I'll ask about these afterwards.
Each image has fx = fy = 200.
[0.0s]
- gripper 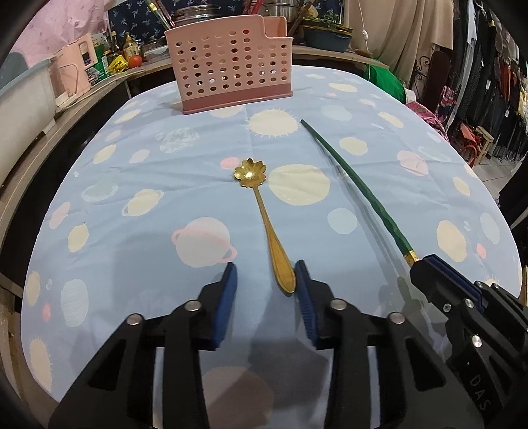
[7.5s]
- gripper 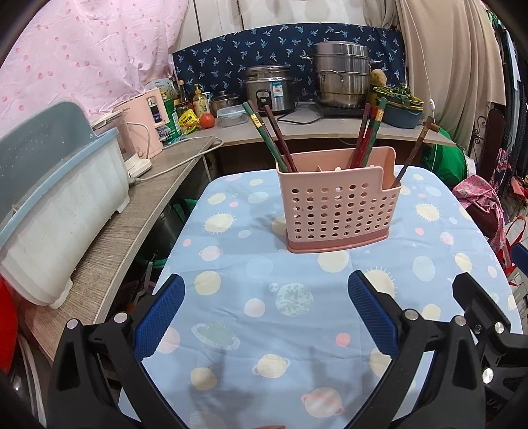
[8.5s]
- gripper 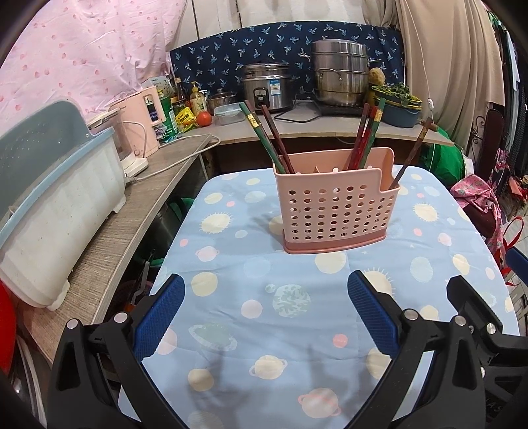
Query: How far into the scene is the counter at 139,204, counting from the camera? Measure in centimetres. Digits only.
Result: 38.8
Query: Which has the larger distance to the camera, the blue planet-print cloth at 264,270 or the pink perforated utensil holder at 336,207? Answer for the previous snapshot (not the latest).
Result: blue planet-print cloth
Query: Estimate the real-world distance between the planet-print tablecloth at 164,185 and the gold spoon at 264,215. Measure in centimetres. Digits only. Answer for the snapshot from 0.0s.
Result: 10.4
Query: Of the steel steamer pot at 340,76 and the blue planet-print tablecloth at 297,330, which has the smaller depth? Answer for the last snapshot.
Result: blue planet-print tablecloth
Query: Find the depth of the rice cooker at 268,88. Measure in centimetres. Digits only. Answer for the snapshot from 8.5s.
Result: 80.5
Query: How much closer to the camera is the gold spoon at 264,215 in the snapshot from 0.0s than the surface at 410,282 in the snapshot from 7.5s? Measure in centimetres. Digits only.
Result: 8.1
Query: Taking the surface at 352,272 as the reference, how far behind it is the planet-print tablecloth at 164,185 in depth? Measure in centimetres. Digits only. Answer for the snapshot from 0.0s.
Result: 5.5
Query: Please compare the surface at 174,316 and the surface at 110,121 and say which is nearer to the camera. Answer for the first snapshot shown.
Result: surface at 174,316
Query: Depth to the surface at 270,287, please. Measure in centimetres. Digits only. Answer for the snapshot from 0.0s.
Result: 12.1
